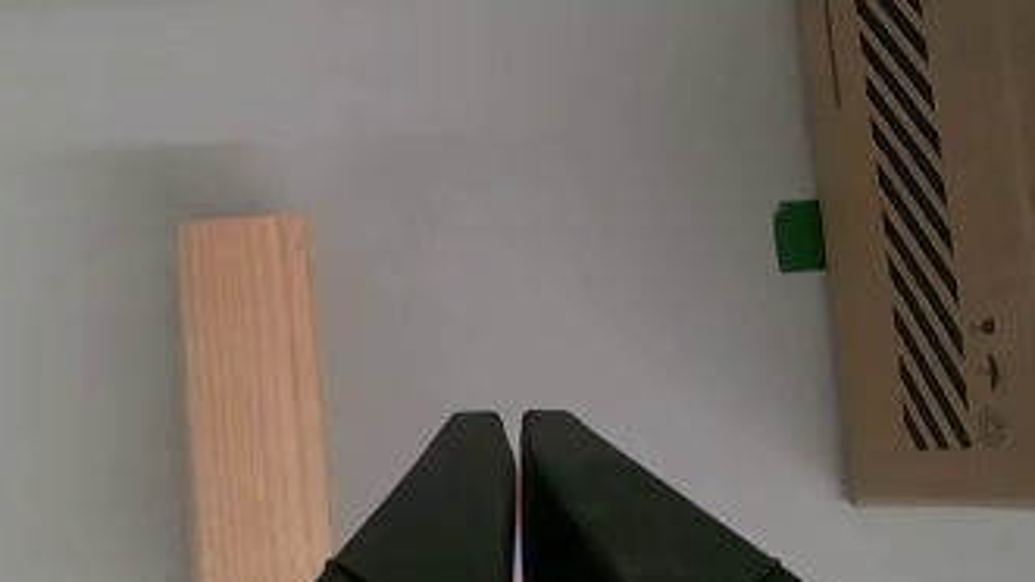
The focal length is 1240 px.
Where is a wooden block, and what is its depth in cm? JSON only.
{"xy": [245, 267], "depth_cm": 33.6}
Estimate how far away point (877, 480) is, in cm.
40.4
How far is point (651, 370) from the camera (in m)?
0.418
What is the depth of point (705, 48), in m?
0.439
